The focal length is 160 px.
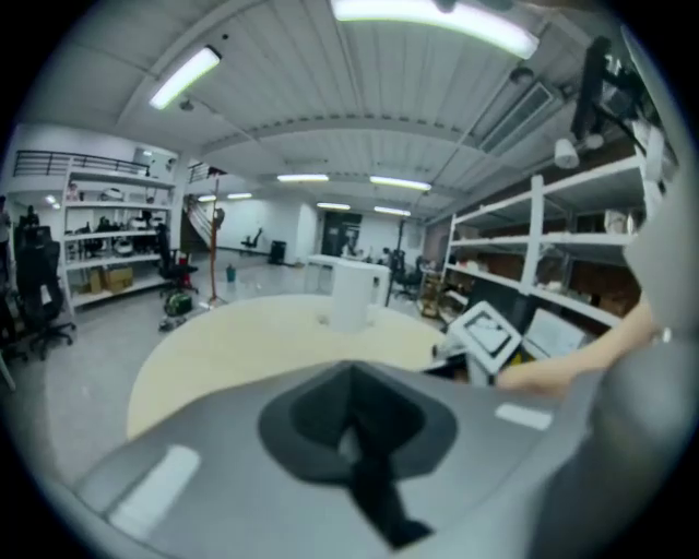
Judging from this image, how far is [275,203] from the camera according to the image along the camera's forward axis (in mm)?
4469

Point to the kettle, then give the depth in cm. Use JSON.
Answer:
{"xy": [355, 295], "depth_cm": 56.5}

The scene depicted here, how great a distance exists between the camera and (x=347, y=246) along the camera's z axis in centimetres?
424.2

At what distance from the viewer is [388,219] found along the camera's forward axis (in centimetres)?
480.9

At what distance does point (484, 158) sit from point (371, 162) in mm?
2136

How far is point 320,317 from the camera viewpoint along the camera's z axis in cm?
64.3

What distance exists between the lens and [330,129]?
73.37 inches

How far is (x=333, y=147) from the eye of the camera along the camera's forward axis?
8.526ft

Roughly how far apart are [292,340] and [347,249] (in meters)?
3.859

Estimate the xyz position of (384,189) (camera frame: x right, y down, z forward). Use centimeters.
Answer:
(95.1, -257.9, 426.8)

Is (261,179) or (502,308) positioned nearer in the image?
(502,308)

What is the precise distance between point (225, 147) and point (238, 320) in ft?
12.180

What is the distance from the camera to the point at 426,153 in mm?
2335

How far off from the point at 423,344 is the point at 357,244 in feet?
15.174

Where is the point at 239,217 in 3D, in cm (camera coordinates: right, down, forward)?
(-339.6, -191.2, 429.0)

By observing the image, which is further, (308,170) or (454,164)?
(308,170)

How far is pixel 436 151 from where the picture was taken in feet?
7.201
